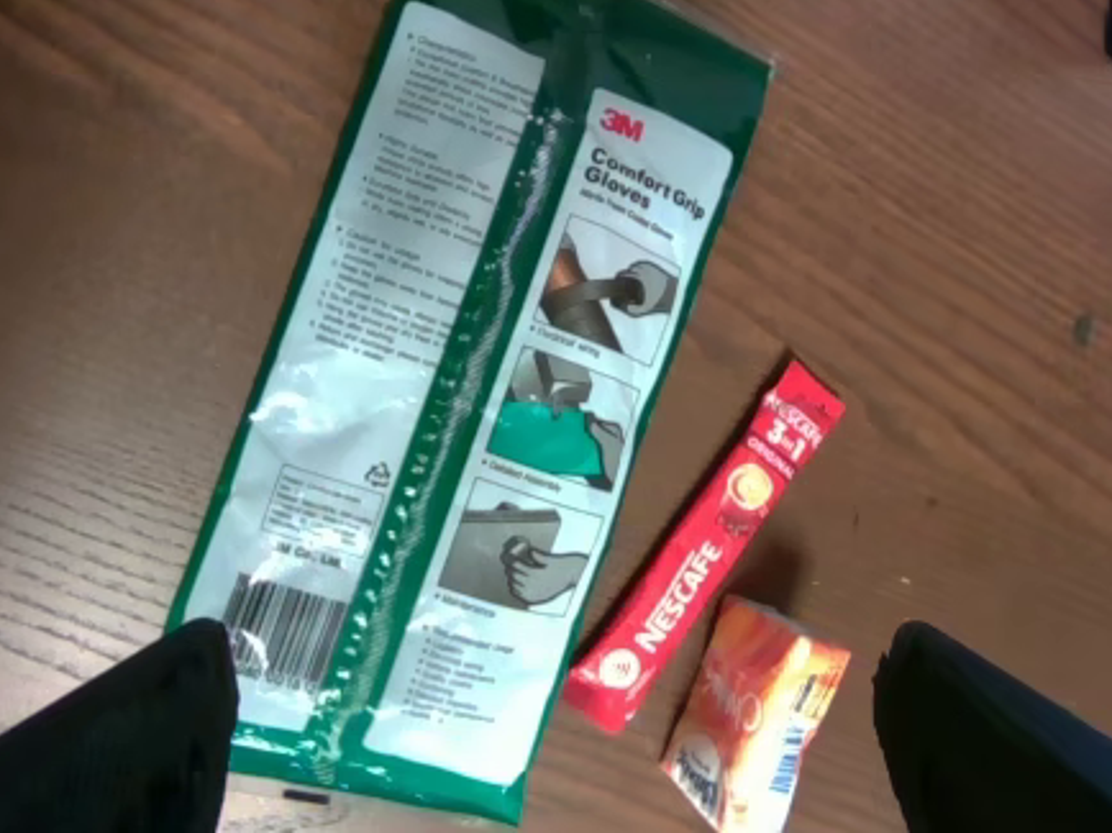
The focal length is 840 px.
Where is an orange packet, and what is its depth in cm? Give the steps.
Location: (767, 680)
Opposite edges: (689, 697), (806, 743)
Size in the image = sqrt((806 - 689)**2 + (743 - 697)**2) = 126 px
Actual size ~ 4.6 cm
Distance = focal length * actual size / size in the image = 840 * 4.6 / 126 = 30.7 cm
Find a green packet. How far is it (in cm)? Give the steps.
Location: (552, 124)
Opposite edges: (281, 316), (639, 439)
Size in the image = sqrt((639 - 281)**2 + (439 - 316)**2) = 379 px
Actual size ~ 13.1 cm
Distance = focal length * actual size / size in the image = 840 * 13.1 / 379 = 29.0 cm
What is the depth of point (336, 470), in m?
0.273
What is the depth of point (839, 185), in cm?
33.5
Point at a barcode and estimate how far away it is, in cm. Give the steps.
Location: (283, 624)
Opposite edges: (225, 619), (330, 650)
Size in the image = sqrt((330 - 225)**2 + (650 - 619)**2) = 109 px
Actual size ~ 3.5 cm
Distance = focal length * actual size / size in the image = 840 * 3.5 / 109 = 27.0 cm
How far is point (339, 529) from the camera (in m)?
0.273
